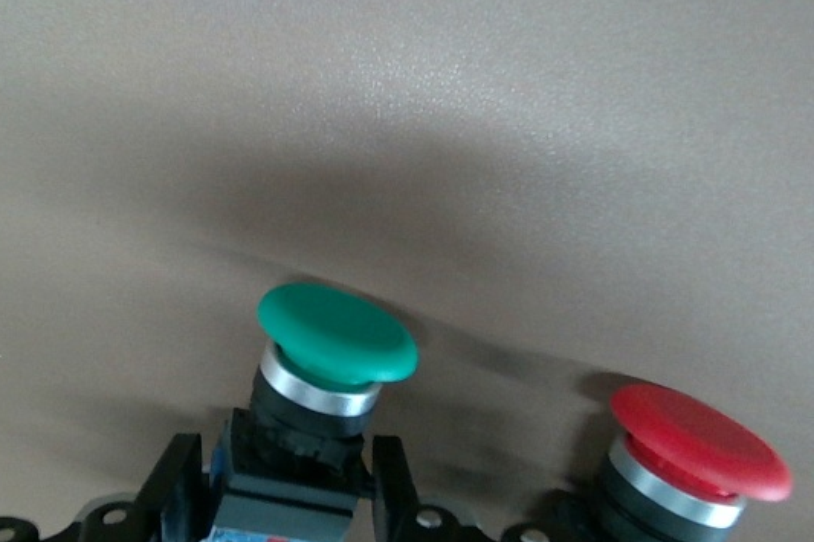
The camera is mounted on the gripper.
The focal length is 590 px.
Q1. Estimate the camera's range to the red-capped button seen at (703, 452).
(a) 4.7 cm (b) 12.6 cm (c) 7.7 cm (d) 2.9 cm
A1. b

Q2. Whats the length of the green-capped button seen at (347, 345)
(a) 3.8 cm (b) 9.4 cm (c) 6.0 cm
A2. a

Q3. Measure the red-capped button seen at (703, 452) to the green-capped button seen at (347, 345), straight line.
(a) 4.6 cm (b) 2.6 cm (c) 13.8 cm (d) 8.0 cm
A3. d

